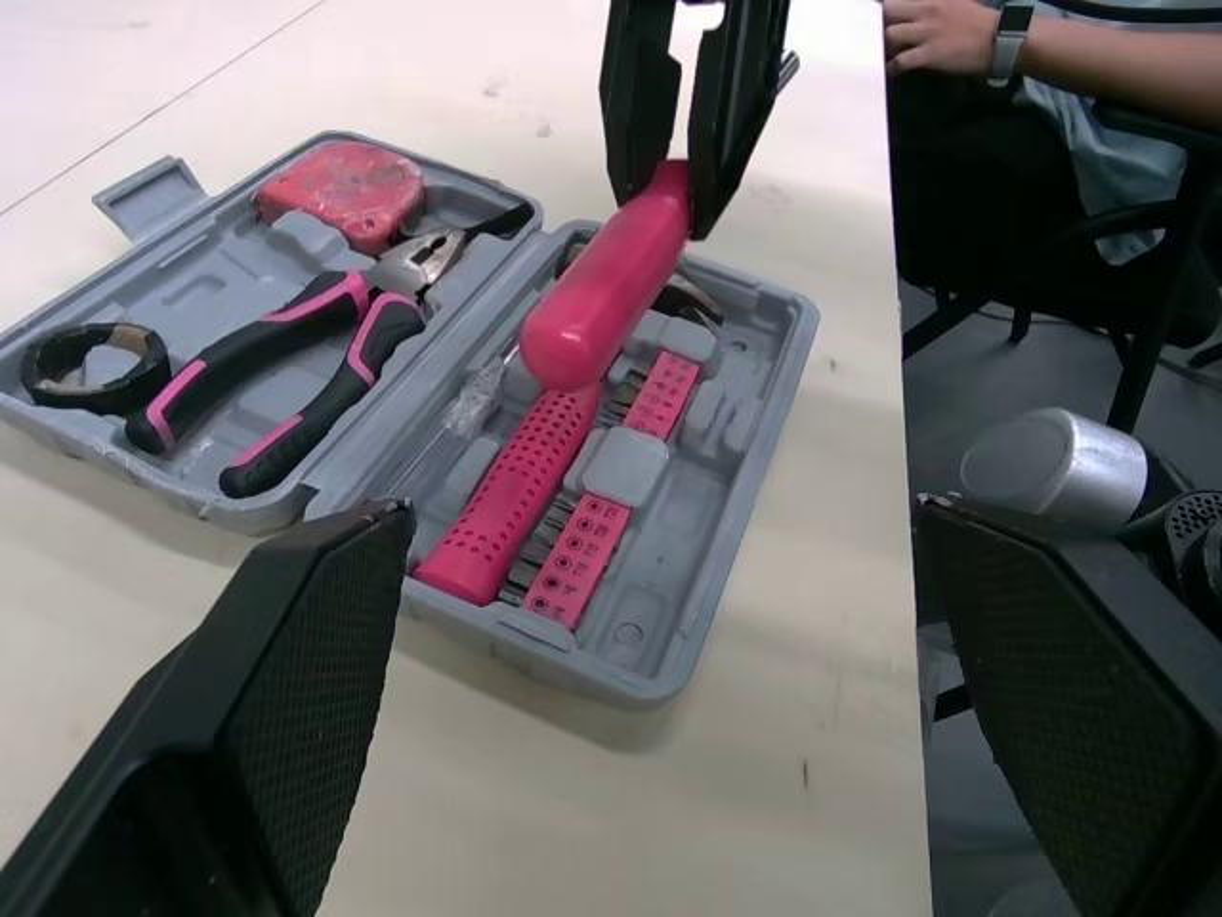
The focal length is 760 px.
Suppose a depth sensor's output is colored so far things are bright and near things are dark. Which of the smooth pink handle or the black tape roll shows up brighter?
The black tape roll.
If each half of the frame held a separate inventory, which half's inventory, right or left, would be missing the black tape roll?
Right.
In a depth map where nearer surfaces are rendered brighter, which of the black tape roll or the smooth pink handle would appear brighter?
The smooth pink handle.
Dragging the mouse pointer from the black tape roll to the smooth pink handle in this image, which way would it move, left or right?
Right.
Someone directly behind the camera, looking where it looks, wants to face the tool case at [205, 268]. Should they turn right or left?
Left.
